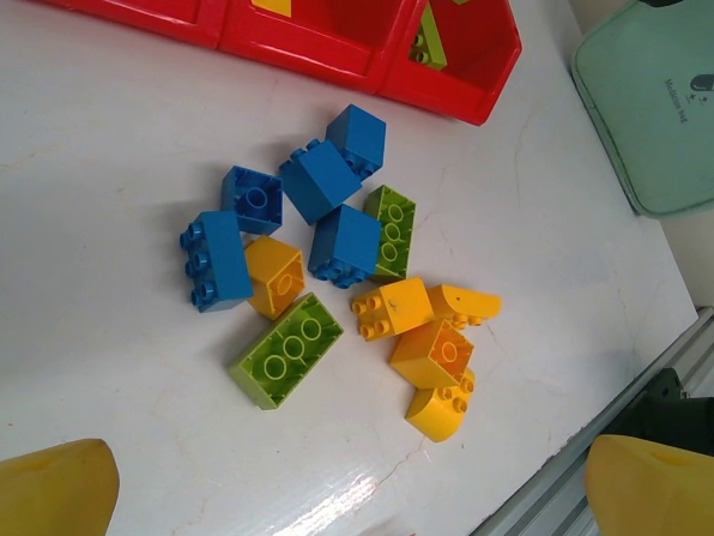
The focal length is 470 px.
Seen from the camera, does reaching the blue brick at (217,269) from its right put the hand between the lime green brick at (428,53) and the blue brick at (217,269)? yes
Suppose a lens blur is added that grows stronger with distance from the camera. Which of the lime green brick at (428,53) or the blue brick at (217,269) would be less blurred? the blue brick
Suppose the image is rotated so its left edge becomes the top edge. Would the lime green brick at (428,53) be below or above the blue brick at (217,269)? below
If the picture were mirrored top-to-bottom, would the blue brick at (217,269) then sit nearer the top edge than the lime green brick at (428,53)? yes
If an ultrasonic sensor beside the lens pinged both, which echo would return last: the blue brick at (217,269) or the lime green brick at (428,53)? the lime green brick
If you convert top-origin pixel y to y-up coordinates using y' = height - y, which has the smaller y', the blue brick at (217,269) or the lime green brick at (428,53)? the blue brick
